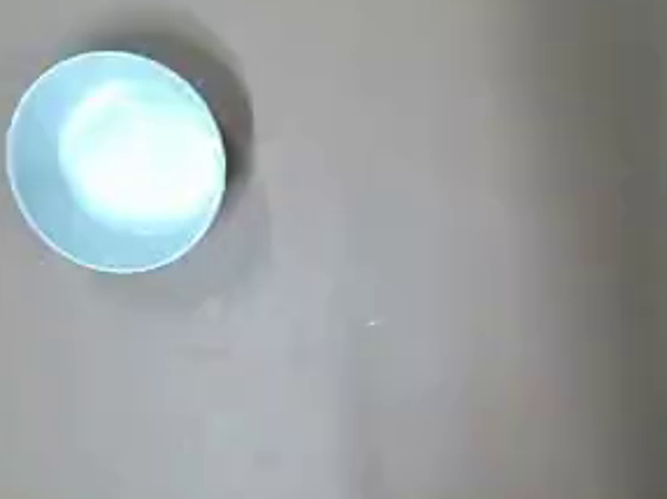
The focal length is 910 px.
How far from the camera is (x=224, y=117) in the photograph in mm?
538

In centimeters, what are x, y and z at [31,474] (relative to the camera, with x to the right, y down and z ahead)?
(-19.5, 14.7, 58.9)

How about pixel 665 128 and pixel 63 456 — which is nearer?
pixel 665 128

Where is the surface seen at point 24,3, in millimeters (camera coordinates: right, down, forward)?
(-175, -140, 538)

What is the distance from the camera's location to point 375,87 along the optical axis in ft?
1.723

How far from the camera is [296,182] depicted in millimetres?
539

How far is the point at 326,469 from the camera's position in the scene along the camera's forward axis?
56.8 cm

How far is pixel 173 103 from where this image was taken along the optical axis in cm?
53.0

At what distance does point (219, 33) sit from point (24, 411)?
267mm

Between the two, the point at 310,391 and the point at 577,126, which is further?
the point at 310,391

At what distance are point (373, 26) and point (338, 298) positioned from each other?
0.159 meters

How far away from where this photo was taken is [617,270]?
52.8 cm

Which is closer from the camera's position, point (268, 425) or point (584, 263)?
point (584, 263)

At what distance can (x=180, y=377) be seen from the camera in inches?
22.34

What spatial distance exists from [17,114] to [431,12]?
9.31 inches

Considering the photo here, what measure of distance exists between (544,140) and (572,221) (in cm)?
5.1

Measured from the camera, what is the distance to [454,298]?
54.1cm

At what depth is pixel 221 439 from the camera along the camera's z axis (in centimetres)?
57.1

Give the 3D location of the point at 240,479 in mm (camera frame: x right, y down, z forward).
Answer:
(-59, 148, 575)

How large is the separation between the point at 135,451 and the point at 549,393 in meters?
0.265

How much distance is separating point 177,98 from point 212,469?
0.762ft
